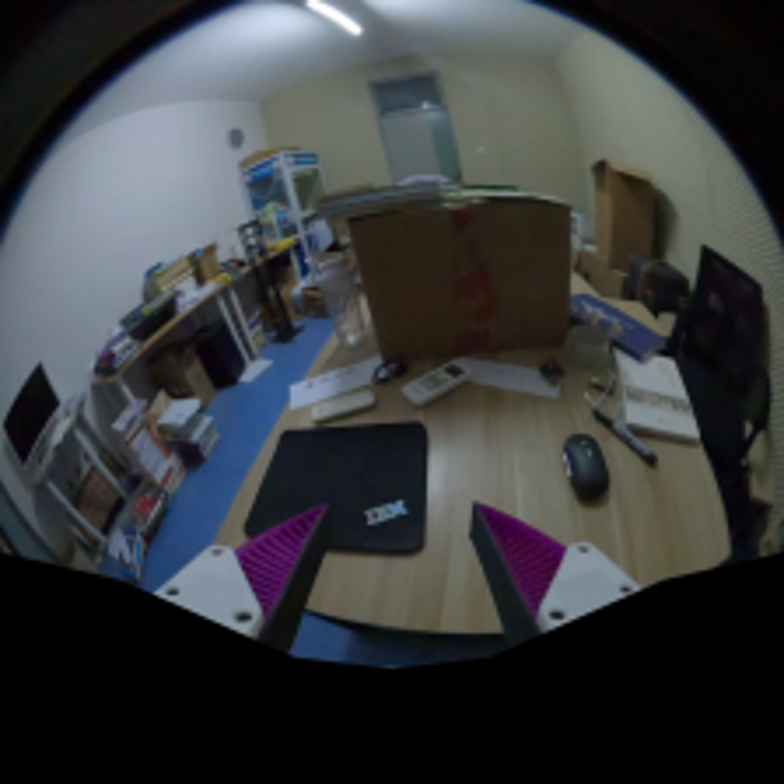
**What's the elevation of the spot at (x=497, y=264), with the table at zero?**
approximately 190 mm

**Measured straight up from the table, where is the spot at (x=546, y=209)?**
approximately 294 mm

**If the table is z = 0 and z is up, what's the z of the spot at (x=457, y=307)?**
approximately 111 mm

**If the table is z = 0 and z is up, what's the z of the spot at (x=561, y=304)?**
approximately 100 mm

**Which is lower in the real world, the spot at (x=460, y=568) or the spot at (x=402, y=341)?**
the spot at (x=460, y=568)

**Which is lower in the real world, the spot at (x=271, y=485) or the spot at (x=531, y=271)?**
the spot at (x=271, y=485)

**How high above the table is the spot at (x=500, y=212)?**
approximately 287 mm

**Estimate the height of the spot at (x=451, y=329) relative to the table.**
approximately 66 mm

